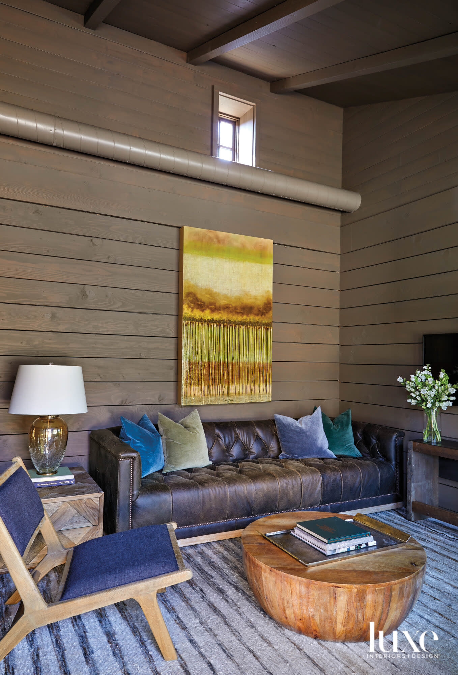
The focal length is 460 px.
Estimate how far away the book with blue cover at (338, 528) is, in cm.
236.3
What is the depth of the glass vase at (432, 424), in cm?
375.6
